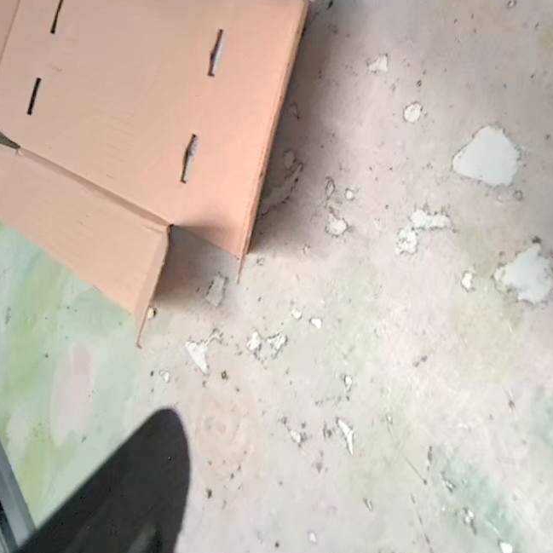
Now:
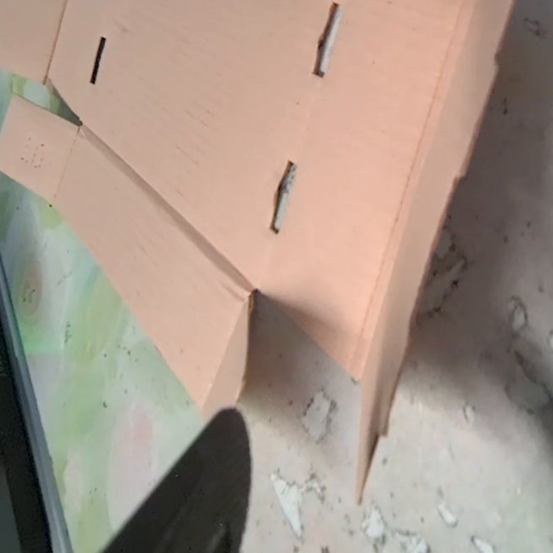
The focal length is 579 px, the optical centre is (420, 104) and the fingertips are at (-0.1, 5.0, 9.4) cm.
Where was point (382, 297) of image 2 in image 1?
[253, 199]
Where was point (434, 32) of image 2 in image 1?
[280, 38]
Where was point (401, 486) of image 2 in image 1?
[269, 310]
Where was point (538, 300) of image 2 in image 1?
[340, 174]
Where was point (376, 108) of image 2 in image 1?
[247, 88]
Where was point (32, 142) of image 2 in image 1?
out of view
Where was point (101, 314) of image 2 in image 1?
[41, 288]
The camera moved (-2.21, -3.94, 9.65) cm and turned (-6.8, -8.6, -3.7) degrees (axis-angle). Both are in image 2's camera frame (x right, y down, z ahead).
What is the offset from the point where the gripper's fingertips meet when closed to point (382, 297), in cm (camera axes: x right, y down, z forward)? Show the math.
Match in image 1: (253, 199)
Lens distortion: small
With the camera's turn undone = (253, 199) rotated by (6.8, 8.6, 3.7) degrees = (342, 120)
Parallax in y = 120 - 297 = -177 px
Pixels from centre = 120 - 104 = 16 px
Depth = (focal length * move down - pixels from centre * move ahead) / parallax = (579 * (-3.94) - 16 * 9.65) / (-177) = (-2281.26 - 154.4) / (-177) = -2435.66 / (-177) = 13.8 cm
Right of the camera ≈ -0.9 cm
Down from the camera ≈ 4.3 cm
Offset = (right, down, depth) - fingertips = (-0.9, 4.3, 13.8) - (-0.1, 5.0, 9.4) = (-0.8, -0.7, 4.4) cm
Is that point where the fingertips would close? no
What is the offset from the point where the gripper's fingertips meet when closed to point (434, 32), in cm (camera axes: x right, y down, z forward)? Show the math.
Match in image 1: (280, 38)
Lens distortion: small
With the camera's turn undone = (280, 38) rotated by (6.8, 8.6, 3.7) degrees = (374, -37)
Parallax in y = -37 - 32 = -69 px
Pixels from centre = -37 - 104 = -141 px
Depth = (focal length * move down - pixels from centre * move ahead) / parallax = (579 * (-3.94) - (-141) * 9.65) / (-69) = (-2281.26 - (-1360.65)) / (-69) = -920.61 / (-69) = 13.3 cm
Right of the camera ≈ 0.3 cm
Down from the camera ≈ -1.5 cm
Offset = (right, down, depth) - fingertips = (0.3, -1.5, 13.3) - (-0.1, 5.0, 9.4) = (0.4, -6.5, 3.9) cm
Is that point where the fingertips would close? no
